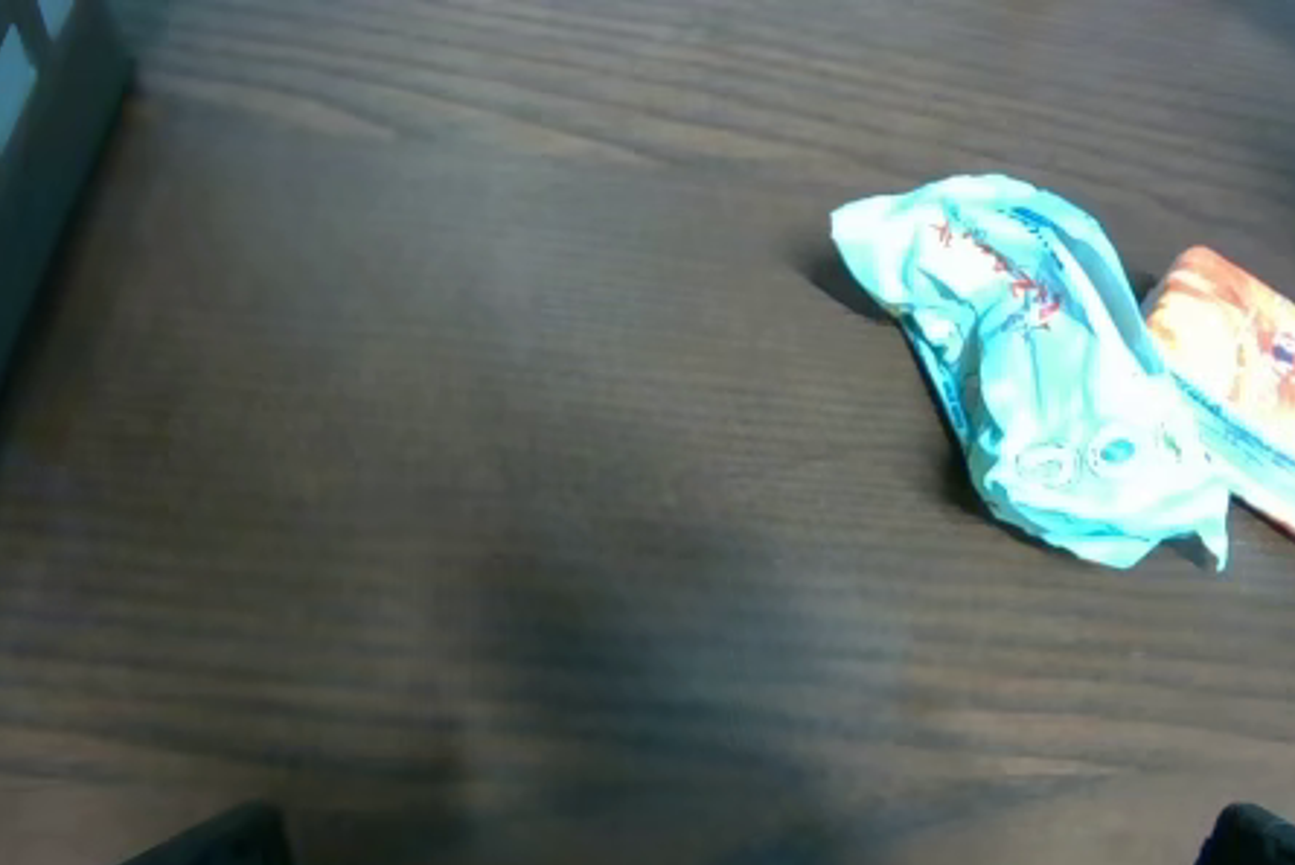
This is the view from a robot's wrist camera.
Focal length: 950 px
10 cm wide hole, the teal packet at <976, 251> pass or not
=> yes
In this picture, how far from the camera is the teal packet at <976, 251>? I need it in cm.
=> ~22.6 cm
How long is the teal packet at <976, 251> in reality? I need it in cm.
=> ~10.2 cm
